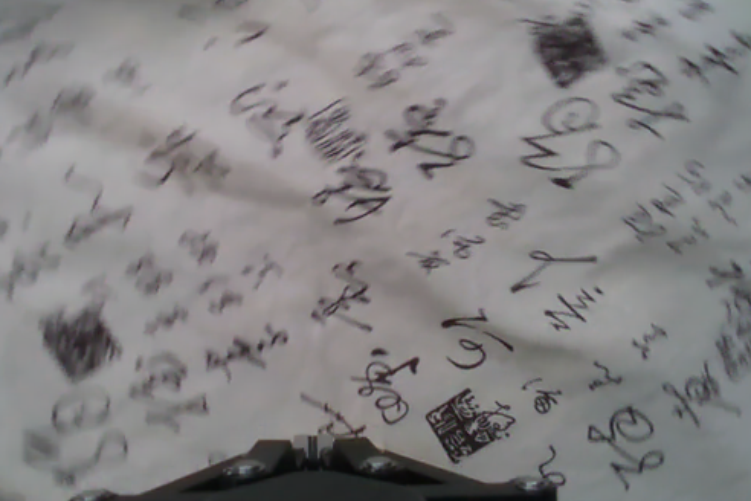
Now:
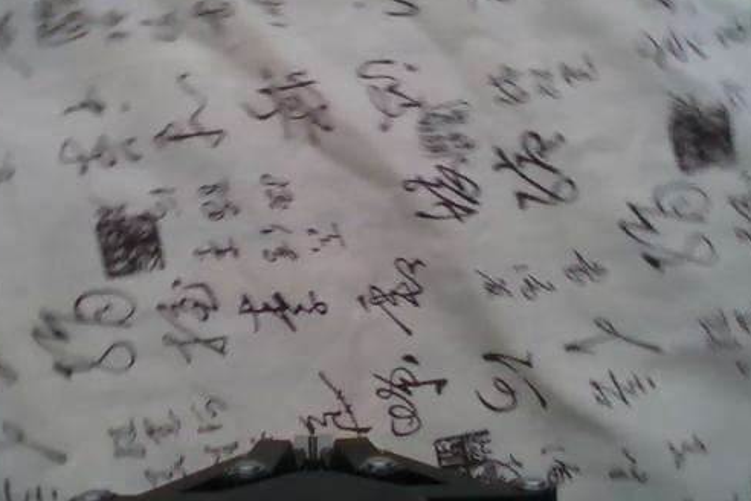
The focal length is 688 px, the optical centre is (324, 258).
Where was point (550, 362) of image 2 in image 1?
[502, 309]
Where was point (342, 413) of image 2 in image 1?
[334, 422]
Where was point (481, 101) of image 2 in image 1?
[356, 93]
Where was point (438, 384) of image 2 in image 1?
[411, 364]
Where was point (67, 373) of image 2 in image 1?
[70, 480]
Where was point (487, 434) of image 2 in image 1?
[470, 392]
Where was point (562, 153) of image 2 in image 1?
[446, 114]
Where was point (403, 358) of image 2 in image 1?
[372, 353]
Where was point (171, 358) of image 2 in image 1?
[160, 433]
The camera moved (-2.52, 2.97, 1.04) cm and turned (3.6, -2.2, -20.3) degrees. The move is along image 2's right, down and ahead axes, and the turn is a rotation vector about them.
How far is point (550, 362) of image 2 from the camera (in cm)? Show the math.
In image 1: (502, 309)
Lens distortion: small
Without the rotation = (502, 309) rotated by (-3.6, 2.2, 20.3) degrees = (495, 417)
Shift in x = 495 - 550 = -55 px
Pixels from centre = 495 - 324 = 171 px
Depth = (focal length * move right - pixels from centre * move ahead) / shift = (688 * (-2.52) - 171 * 1.04) / (-55) = (-1733.76 - 177.84) / (-55) = -1911.6 / (-55) = 34.8 cm
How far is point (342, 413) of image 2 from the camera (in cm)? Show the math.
In image 1: (334, 422)
Lens distortion: small
Without the rotation = (334, 422) rotated by (-3.6, 2.2, 20.3) degrees = (294, 465)
Shift in y = 465 - 413 = 52 px
Pixels from centre = 465 - 258 = 207 px
Depth = (focal length * move down - pixels from centre * move ahead) / shift = (688 * 2.97 - 207 * 1.04) / 52 = (2043.36 - 215.28) / 52 = 1828.08 / 52 = 35.2 cm
